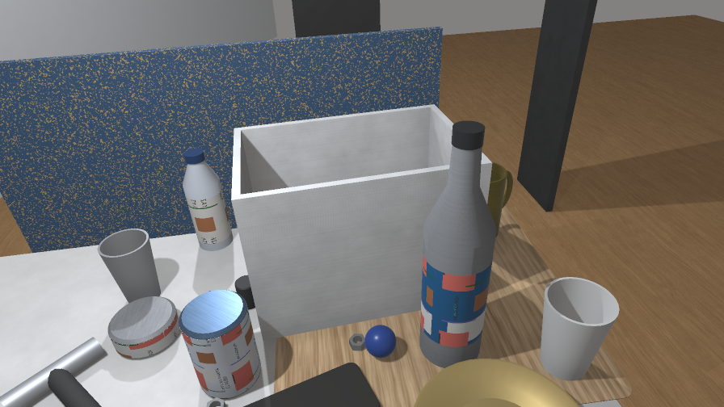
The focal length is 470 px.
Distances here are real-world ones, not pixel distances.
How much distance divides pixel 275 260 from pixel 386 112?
0.925 feet

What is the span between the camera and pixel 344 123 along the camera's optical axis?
68.7 centimetres

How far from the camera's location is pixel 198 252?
0.79 meters

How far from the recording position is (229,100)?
101.4cm

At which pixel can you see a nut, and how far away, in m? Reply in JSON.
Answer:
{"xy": [357, 338], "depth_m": 0.608}

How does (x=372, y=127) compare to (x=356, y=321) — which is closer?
(x=356, y=321)

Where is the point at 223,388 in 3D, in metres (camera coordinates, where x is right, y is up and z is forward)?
(-0.158, -0.212, 0.533)

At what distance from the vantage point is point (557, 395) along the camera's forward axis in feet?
1.68

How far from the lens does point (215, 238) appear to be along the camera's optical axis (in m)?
0.78

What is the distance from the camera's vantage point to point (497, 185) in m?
0.72

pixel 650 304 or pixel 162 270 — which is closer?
pixel 162 270

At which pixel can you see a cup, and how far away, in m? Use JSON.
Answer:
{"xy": [571, 337], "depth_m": 0.502}

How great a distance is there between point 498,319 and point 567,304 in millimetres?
102

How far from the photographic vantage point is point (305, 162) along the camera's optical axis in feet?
2.32

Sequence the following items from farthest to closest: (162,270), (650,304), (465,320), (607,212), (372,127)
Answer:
(607,212), (650,304), (162,270), (372,127), (465,320)

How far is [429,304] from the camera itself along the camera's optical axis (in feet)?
1.75

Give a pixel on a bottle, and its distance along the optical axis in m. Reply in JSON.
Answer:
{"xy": [457, 256], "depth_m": 0.475}

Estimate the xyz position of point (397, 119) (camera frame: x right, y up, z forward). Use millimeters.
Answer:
(54, 127, 702)

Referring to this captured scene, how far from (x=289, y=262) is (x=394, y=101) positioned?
621 mm

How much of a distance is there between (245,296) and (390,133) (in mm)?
321
